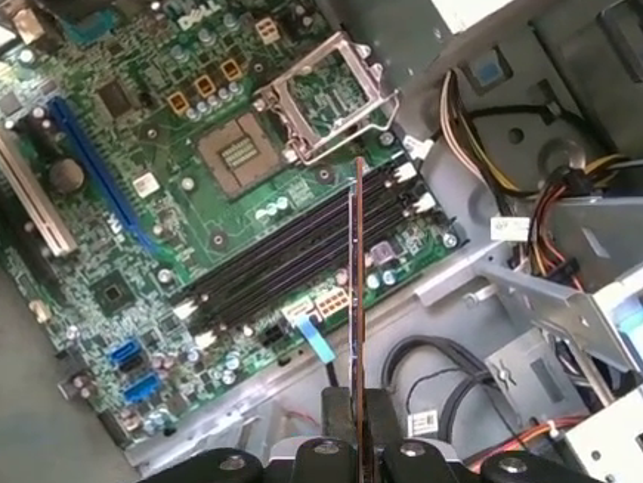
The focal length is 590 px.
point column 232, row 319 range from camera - 35 cm.
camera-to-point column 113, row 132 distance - 35 cm.
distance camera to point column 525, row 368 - 32 cm.
